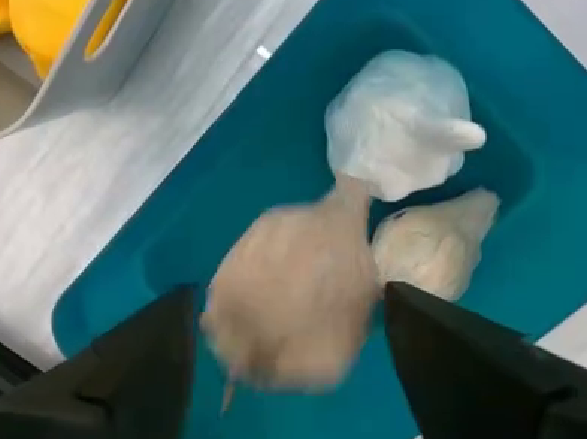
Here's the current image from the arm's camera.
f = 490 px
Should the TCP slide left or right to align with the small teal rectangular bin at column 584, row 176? Right.
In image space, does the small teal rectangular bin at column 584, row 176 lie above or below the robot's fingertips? Above.
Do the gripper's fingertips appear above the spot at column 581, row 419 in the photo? Yes.
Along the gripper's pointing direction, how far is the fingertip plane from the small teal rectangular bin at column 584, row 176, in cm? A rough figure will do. 11 cm.
